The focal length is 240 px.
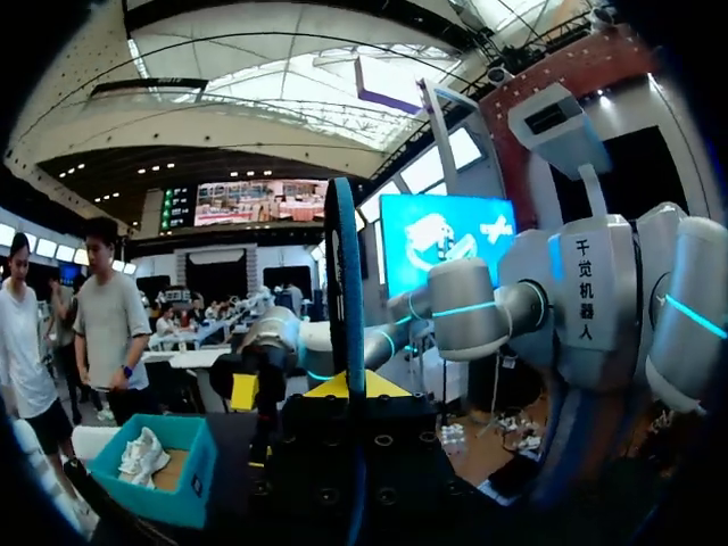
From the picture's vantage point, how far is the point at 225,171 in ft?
17.785

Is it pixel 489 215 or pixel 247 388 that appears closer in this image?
pixel 247 388

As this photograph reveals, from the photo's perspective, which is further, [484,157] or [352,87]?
[352,87]

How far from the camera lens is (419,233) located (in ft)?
4.755

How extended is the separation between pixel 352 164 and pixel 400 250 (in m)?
5.554

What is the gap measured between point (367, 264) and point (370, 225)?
91.1 centimetres

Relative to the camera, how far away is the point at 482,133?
2175 millimetres

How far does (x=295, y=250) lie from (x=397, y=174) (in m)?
3.626

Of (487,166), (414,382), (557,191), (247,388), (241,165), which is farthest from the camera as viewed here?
(241,165)

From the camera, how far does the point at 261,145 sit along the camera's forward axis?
5.032 m

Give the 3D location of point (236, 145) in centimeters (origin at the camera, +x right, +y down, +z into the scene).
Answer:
(-312.9, -332.7, 472.5)

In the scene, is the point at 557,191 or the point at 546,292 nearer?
the point at 546,292

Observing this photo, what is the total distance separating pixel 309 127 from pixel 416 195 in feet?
17.422

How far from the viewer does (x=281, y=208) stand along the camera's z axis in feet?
20.321

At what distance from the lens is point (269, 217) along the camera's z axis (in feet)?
20.124

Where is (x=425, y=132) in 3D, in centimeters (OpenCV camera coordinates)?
(132.0, -300.5, 417.1)

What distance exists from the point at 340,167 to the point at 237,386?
261.44 inches

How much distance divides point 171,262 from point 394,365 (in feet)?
22.417

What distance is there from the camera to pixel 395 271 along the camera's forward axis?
56.86 inches

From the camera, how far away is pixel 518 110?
0.326m

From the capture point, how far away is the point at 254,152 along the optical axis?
17.197ft

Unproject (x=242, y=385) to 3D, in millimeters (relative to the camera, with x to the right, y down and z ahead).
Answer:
(-121, 108, 207)

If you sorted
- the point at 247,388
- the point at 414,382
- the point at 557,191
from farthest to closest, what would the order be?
the point at 414,382 → the point at 557,191 → the point at 247,388
